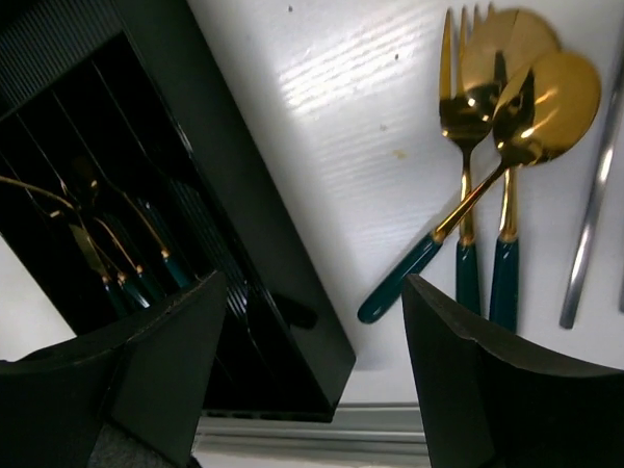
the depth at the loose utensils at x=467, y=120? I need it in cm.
18.1 centimetres, roughly.
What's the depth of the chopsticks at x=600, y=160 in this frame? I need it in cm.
Estimated at 17.5 centimetres.
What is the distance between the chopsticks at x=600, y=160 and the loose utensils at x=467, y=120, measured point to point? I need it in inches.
Somewhere around 2.4 inches.
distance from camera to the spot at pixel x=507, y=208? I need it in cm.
Somewhere near 19.5 centimetres.
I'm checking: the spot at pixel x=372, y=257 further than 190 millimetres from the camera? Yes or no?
Yes
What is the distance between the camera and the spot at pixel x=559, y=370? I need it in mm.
About 61 millimetres from the camera.
